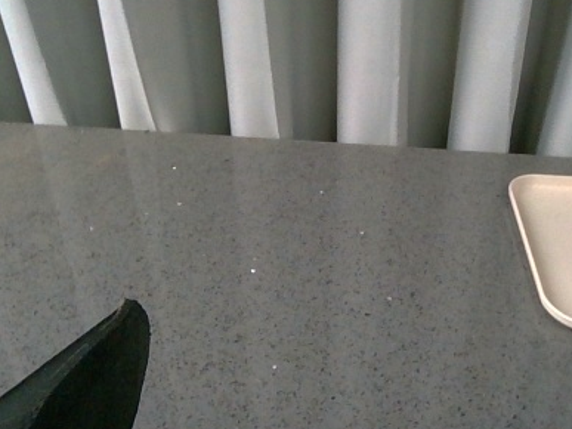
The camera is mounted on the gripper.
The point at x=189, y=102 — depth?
I'd say 72.3 cm.

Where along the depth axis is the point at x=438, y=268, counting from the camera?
I'd say 48.7 cm.

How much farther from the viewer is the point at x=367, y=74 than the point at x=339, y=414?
It's 26.5 cm farther away.

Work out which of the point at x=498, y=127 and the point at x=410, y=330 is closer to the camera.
the point at x=410, y=330

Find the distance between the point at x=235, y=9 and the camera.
I'd say 61.0 cm.

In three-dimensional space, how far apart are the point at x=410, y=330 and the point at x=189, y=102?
They're about 42.2 cm apart.

